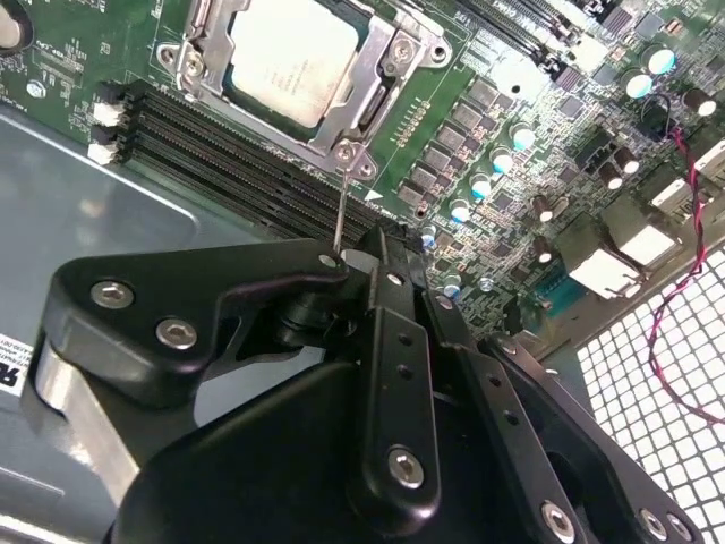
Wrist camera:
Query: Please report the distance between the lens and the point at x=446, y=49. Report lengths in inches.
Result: 6.5 inches.
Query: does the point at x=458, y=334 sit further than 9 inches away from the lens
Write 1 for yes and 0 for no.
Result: 0
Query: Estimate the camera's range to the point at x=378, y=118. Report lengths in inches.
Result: 7.1 inches.
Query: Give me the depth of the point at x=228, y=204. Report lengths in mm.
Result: 221 millimeters.
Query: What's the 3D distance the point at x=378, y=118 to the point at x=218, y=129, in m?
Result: 0.072 meters.
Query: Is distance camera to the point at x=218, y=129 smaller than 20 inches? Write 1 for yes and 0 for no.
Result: 1
